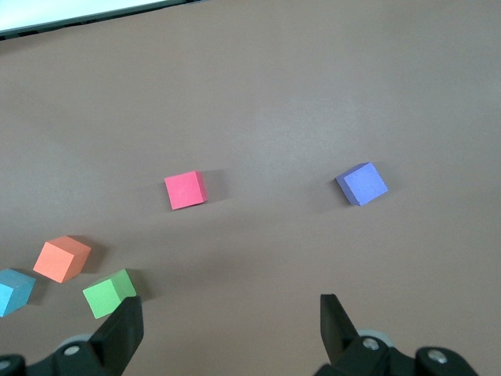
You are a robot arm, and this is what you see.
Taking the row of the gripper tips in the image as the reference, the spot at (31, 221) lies above it.
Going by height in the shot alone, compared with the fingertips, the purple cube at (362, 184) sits higher.
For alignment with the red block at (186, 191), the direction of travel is left.
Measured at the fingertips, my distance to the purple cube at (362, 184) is 44cm.
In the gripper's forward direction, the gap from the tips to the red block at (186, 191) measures 39cm.
